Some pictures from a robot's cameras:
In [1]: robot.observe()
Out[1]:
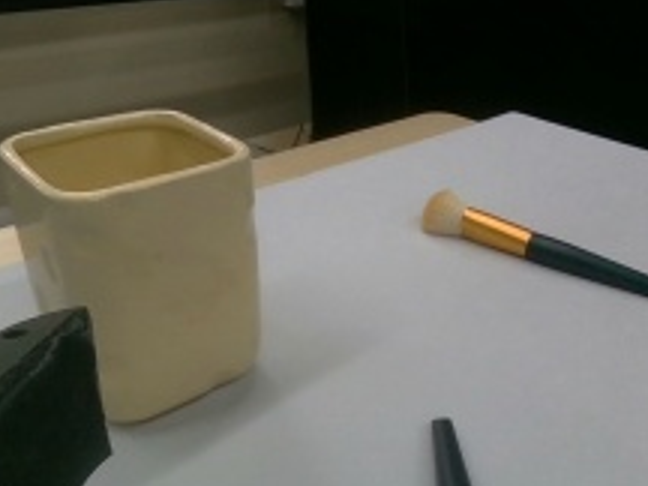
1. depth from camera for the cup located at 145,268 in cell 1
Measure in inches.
~9.5 in
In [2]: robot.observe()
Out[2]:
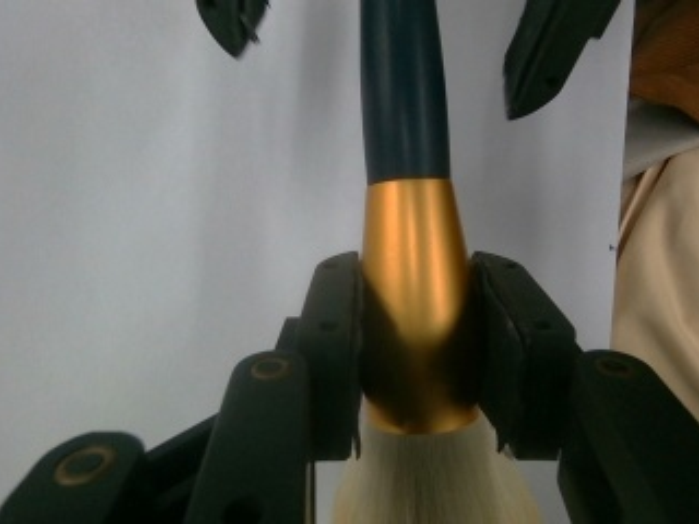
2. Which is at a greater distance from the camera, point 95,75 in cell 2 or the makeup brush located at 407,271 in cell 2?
Point 95,75 in cell 2
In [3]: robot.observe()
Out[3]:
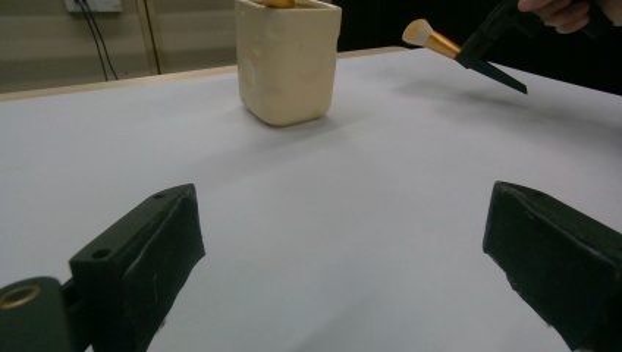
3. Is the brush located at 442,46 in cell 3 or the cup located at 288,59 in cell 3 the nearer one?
The cup
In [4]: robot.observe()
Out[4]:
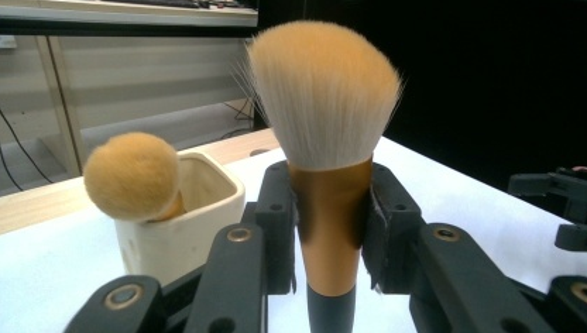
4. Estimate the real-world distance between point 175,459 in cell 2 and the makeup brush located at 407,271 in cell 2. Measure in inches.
~1.6 in
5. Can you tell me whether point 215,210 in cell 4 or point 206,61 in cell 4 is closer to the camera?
Point 215,210 in cell 4
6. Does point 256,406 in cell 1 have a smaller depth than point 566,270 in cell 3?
No
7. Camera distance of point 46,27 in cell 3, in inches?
~42.5 in
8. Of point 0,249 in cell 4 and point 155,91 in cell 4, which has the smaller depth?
Point 0,249 in cell 4
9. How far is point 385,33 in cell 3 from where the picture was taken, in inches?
~57.9 in
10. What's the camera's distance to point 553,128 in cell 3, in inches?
~14.8 in
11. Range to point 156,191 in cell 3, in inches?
~9.0 in
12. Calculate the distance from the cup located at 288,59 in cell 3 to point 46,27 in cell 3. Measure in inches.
~49.6 in
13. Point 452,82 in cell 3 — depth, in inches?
~19.2 in
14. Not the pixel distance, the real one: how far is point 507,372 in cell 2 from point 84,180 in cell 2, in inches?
~5.6 in
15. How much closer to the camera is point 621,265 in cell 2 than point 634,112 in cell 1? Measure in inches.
33.9 in
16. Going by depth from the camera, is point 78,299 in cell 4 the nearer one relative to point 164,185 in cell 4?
No
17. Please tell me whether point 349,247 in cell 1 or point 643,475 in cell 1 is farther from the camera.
Point 349,247 in cell 1
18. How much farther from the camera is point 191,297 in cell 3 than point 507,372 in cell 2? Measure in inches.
3.6 in
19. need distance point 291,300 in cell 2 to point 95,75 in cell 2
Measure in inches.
~3.8 in
